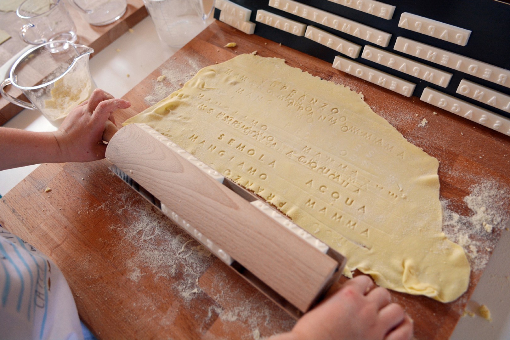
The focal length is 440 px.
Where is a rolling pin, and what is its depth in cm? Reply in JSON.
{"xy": [226, 218], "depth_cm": 42.8}
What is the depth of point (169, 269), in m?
0.478
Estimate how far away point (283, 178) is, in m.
0.514
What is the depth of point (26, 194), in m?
0.547
